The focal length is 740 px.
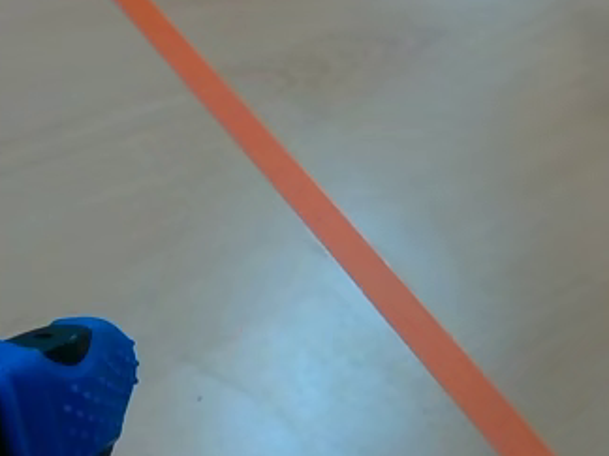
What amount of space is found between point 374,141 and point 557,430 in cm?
17.8

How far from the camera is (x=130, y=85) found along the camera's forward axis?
1.354ft

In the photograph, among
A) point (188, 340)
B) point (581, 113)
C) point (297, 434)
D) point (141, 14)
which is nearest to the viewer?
point (297, 434)

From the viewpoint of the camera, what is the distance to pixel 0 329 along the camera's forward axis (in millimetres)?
311

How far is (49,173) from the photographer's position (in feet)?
1.212

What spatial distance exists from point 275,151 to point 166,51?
0.097 meters

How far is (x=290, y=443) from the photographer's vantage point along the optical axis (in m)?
0.283

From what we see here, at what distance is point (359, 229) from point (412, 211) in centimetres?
3.0

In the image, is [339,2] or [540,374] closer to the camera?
[540,374]

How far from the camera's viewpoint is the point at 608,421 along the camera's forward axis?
29.3cm

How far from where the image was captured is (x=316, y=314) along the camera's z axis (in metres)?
0.323

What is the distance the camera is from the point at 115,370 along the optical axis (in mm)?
104

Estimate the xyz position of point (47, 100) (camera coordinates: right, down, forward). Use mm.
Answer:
(-131, -64, 401)

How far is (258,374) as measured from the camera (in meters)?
0.302

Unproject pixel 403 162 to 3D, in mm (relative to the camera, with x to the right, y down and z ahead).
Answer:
(51, -33, 385)

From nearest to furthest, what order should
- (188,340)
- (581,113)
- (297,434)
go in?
(297,434), (188,340), (581,113)

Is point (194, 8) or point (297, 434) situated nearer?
point (297, 434)

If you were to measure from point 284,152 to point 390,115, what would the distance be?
6.5 cm

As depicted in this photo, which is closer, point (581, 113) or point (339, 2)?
point (581, 113)

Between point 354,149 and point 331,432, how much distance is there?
0.526ft

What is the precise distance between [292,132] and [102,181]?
98mm

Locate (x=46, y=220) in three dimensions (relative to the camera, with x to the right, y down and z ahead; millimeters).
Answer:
(-117, -2, 350)

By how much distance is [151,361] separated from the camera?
0.998 ft
